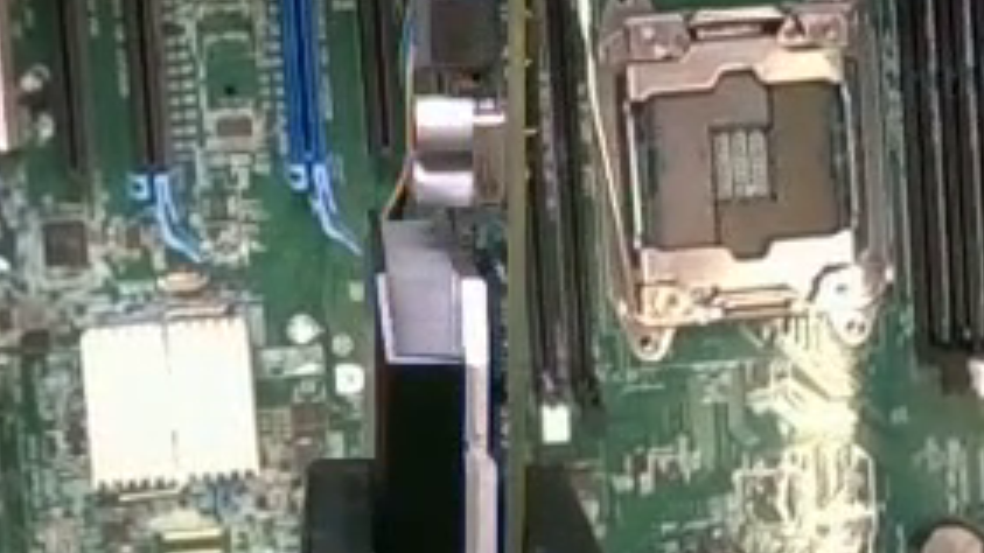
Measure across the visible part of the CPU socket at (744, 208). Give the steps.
Real size ≈ 8.1 cm
Edges: (730, 11), (752, 315)
Size in pixels = √((752 − 730)² + (315 − 11)²) = 305 px
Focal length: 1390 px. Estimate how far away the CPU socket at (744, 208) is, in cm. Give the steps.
Depth = focal length × real size ÷ size in pixels = 1390 × 8.1 ÷ 305 = 36.9 cm
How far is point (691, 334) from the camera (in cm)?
37.2
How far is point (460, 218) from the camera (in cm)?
15.7
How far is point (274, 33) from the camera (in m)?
0.367
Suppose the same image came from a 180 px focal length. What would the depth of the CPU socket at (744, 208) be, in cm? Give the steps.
Depth = focal length × real size ÷ size in pixels = 180 × 8.1 ÷ 305 = 4.8 cm
